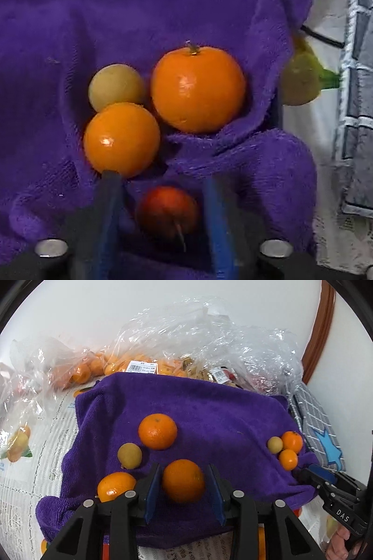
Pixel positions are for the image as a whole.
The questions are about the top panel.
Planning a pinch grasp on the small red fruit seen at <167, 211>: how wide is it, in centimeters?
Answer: 2.2 cm wide.
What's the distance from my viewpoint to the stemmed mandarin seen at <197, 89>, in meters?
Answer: Its depth is about 0.145 m.
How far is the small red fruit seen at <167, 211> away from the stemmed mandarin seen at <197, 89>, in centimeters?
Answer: Best guess: 5.2 cm.
